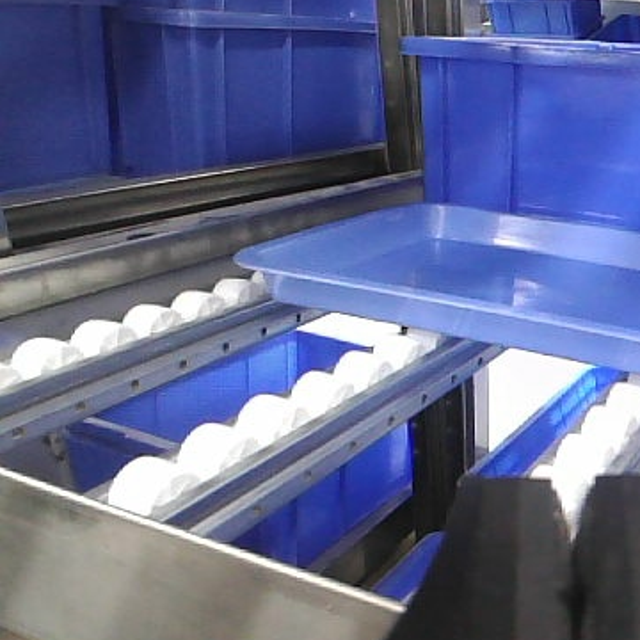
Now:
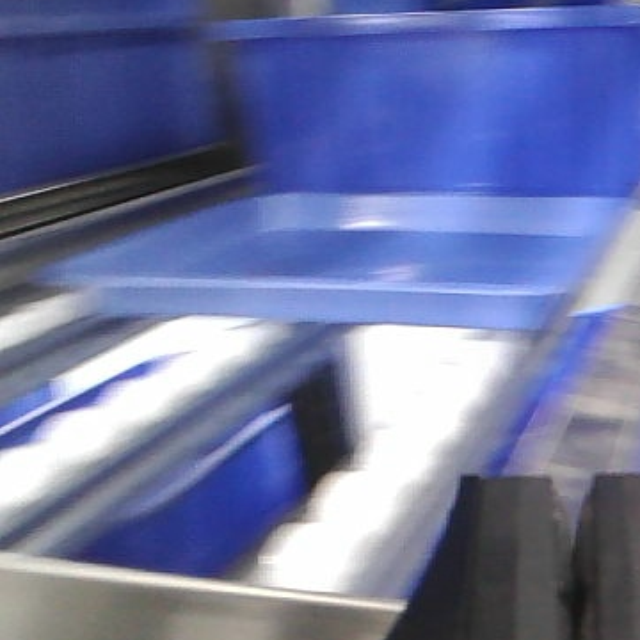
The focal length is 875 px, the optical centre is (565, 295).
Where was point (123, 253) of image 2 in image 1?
[298, 248]
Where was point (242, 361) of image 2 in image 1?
[398, 370]
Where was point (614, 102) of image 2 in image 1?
out of view
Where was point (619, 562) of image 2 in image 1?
on the gripper
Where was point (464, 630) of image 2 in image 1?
on the gripper
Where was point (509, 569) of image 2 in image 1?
on the gripper
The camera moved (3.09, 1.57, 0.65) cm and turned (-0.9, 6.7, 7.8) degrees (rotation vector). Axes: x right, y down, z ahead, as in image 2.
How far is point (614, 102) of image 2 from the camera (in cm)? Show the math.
Same point in image 1: out of view, so can't triangulate
Depth by eye ≈ 67.3 cm
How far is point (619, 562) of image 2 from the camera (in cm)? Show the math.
Same point in image 1: it moves with the camera, so can't triangulate
Depth by eye ≈ 9.5 cm
